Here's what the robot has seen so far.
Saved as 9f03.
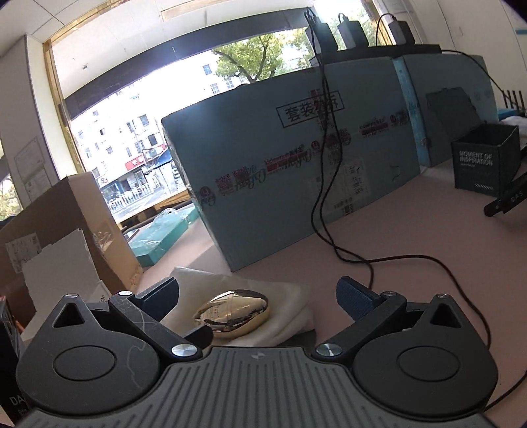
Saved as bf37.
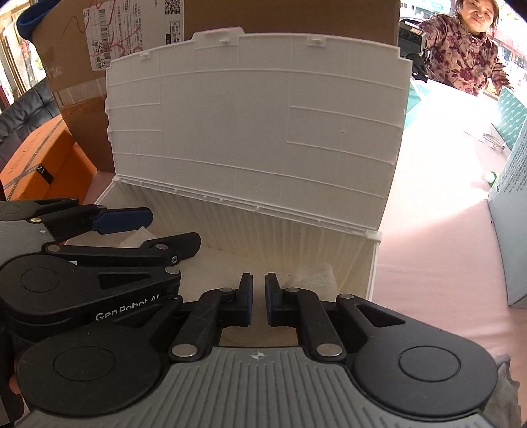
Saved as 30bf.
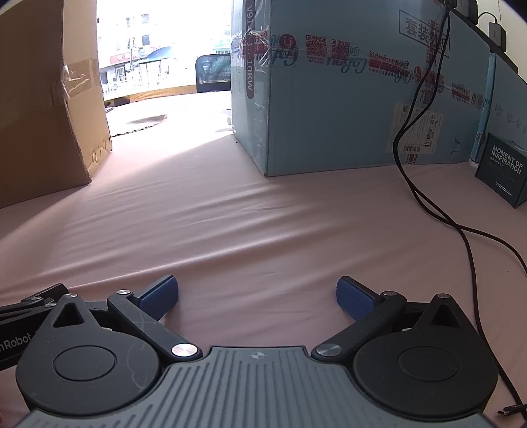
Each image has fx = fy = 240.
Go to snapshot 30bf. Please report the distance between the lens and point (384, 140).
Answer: That's 0.29 m.
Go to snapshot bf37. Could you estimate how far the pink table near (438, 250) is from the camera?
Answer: Approximately 0.22 m.
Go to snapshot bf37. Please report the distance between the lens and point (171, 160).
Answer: It's roughly 0.17 m from the lens.
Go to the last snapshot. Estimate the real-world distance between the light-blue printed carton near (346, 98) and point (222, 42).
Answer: It comes to 3.62 m.
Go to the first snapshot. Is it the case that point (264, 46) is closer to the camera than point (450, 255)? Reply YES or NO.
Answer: NO
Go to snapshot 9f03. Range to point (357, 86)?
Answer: Depth: 0.40 m.
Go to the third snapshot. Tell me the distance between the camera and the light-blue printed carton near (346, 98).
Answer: Its depth is about 0.24 m.
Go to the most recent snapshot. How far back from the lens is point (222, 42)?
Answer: Somewhere near 2.85 m.
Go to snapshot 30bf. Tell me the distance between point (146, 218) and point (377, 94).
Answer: 0.30 m or so.
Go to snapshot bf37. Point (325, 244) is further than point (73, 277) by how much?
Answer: Estimated 0.08 m.
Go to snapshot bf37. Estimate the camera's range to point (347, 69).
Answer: The camera is 0.10 m from point (347, 69).
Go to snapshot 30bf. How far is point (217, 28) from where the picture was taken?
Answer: Roughly 2.71 m.
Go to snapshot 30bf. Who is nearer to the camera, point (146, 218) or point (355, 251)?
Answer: Going with point (355, 251).
